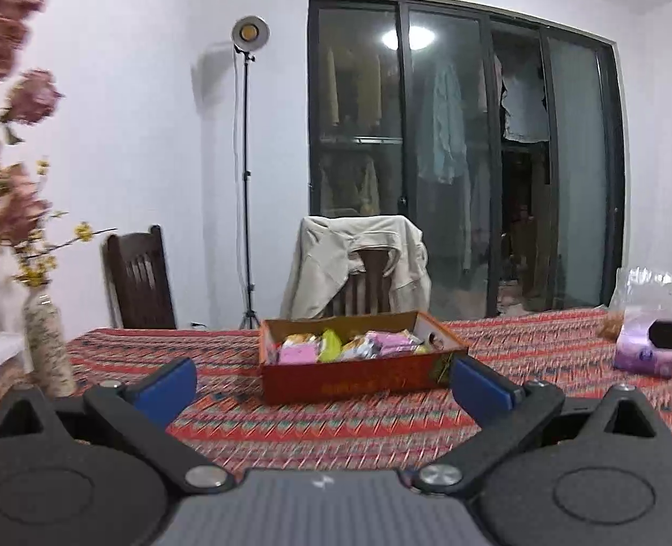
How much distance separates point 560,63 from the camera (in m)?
2.21

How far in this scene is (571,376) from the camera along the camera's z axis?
605 millimetres

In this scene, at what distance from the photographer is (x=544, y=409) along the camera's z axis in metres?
0.08

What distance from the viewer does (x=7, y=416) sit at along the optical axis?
0.210 ft

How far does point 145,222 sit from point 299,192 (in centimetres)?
101.7

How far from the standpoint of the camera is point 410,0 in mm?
2020

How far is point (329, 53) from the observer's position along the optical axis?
2.17 m

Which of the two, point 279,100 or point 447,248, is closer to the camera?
point 279,100

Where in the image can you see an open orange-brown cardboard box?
(361, 382)

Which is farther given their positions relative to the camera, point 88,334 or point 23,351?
point 88,334

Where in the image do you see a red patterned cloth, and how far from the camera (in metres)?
[329,425], 0.517 metres

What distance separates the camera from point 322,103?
7.429 ft

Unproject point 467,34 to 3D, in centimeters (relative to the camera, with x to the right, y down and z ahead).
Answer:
(87.7, -156.0, 219.6)

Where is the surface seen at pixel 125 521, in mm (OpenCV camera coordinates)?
(-30, 36, 43)

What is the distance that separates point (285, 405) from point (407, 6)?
242.0 centimetres

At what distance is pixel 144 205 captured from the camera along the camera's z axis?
1248 mm

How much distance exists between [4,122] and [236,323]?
190.1cm

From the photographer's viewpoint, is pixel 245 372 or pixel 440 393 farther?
pixel 245 372

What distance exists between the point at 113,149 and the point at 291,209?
1.21 meters
